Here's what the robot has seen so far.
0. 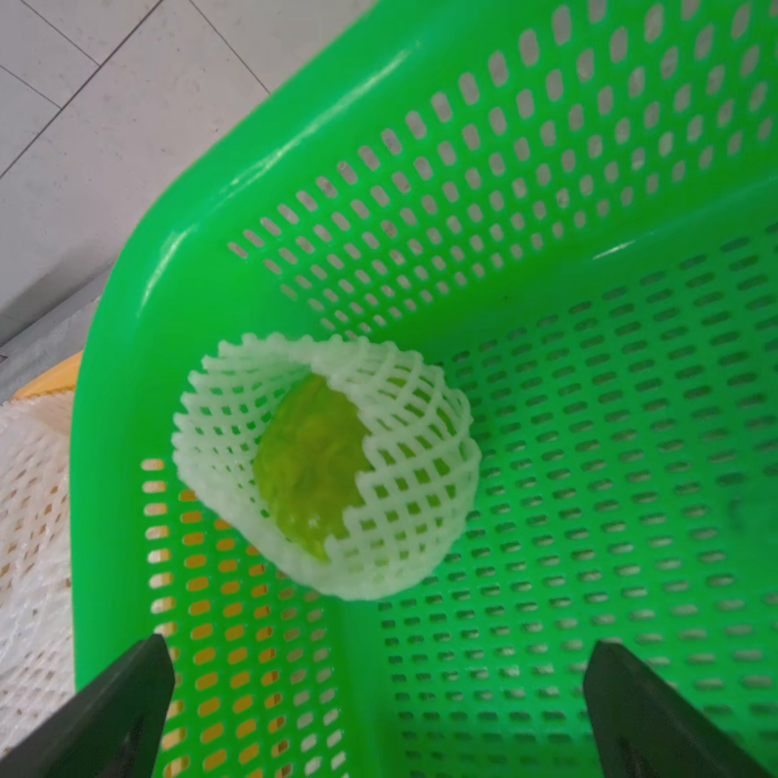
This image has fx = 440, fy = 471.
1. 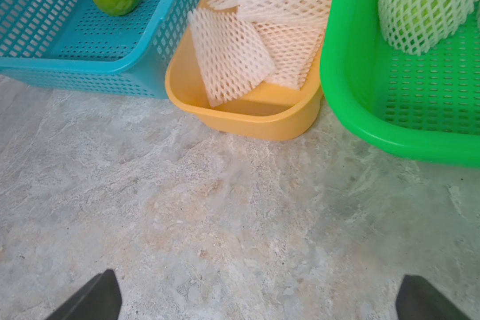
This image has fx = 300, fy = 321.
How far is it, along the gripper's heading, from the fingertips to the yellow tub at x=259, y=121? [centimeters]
16.3 centimetres.

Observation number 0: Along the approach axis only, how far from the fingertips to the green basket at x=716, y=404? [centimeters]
6.5 centimetres.

